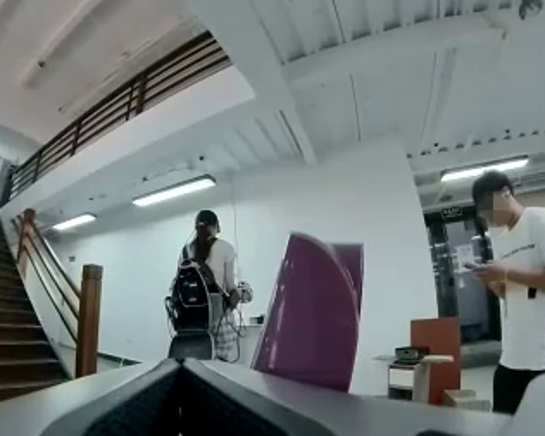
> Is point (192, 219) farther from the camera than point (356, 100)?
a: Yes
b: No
a
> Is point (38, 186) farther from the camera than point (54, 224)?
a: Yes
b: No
b
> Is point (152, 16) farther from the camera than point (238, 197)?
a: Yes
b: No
a
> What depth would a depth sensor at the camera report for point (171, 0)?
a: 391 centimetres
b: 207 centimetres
a
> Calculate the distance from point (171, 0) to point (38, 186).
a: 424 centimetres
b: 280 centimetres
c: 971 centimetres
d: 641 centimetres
a
